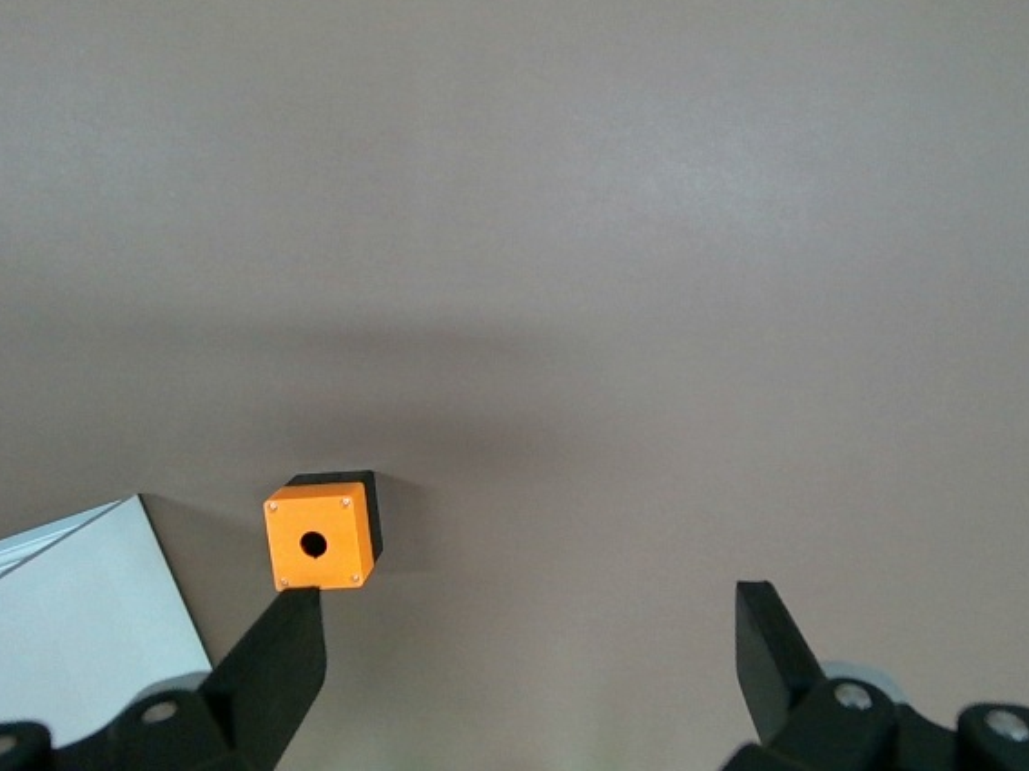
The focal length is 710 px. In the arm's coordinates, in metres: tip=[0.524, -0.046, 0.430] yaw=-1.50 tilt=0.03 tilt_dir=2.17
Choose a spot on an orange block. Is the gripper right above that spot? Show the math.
Orange block: at (320, 516)
Going straight down, the gripper lands at: (572, 340)
Offset right in the image ≈ -0.200 m
Offset up in the image ≈ -0.128 m
Image right, in the arm's axes = (cos(yaw), sin(yaw)) = (cos(-1.50), sin(-1.50)) = (0.071, -0.997)
Image up, in the arm's axes = (-sin(yaw), cos(yaw)) = (0.997, 0.071)
Move = offset right × image right + offset up × image up = -0.200 × (0.071, -0.997) + (-0.128) × (0.997, 0.071) = (-0.142, 0.190) m
New position = tip + move = (0.524, -0.046) + (-0.142, 0.190) = (0.382, 0.144) m
Distance to move = √((-0.142)² + 0.190²) = 0.237 m
Lined up (within 0.02 m)? 0.237 ≥ 0.02, so no
